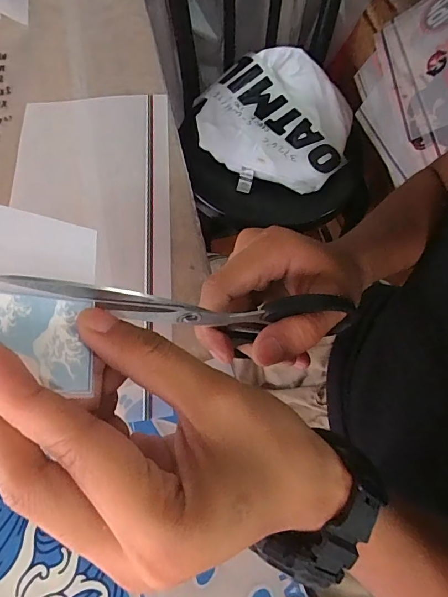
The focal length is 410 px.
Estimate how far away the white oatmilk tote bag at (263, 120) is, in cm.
81.7
